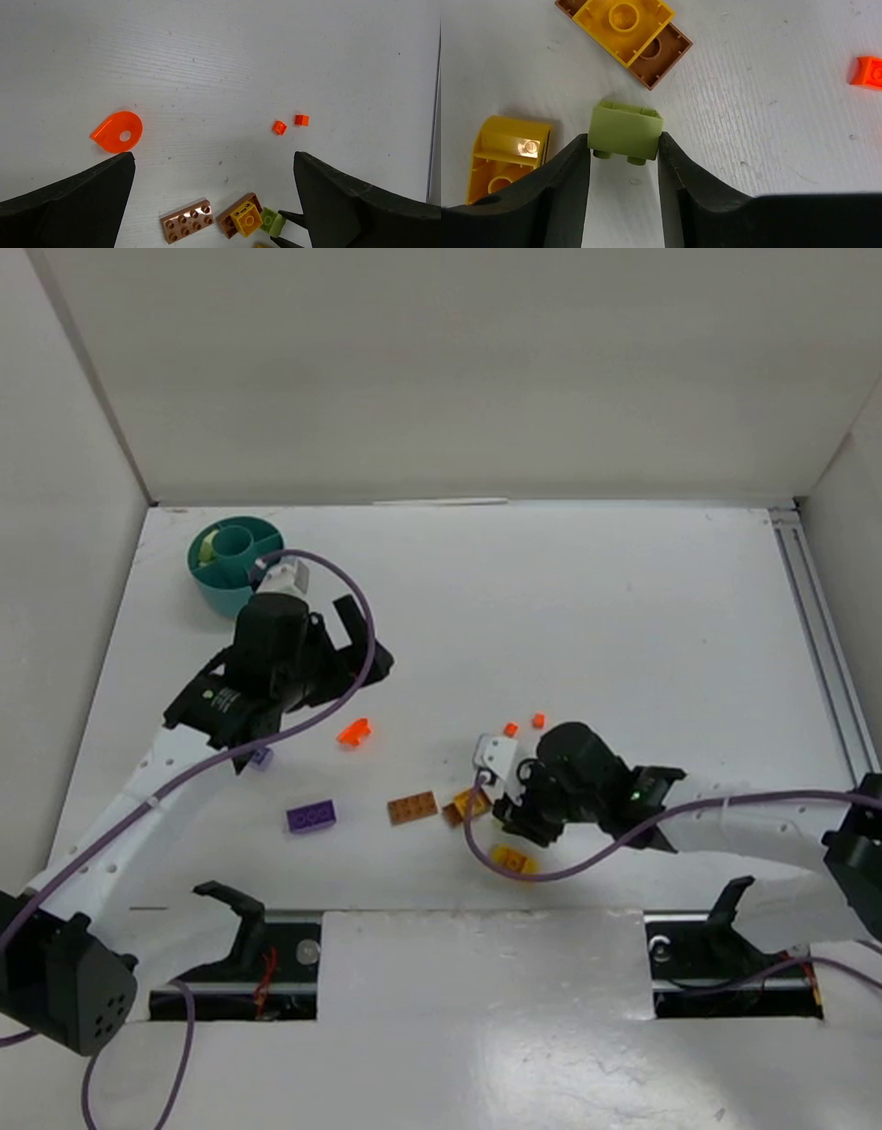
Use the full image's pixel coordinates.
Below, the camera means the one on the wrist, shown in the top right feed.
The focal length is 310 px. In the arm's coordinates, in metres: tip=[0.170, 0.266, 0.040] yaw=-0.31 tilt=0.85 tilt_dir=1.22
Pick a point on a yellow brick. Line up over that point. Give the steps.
Yellow brick: pixel (622, 16)
Spot straight below the gripper: (624, 140)
Offset right in the picture ≈ -0.001 m
Offset up in the picture ≈ 0.055 m
Picture right, in the arm's axes = (cos(yaw), sin(yaw)) = (cos(-0.31), sin(-0.31)) = (0.952, -0.305)
Picture up, in the arm's axes = (-sin(yaw), cos(yaw)) = (0.305, 0.952)
Move = offset right × picture right + offset up × picture up = -0.001 × (0.952, -0.305) + 0.055 × (0.305, 0.952) = (0.016, 0.053) m
New position = tip + move = (0.170, 0.266) + (0.016, 0.053) = (0.186, 0.319) m
Length of the move = √(0.016² + 0.053²) = 0.055 m
Lined up to begin with (within 0.02 m)? 0.055 ≥ 0.02, so no
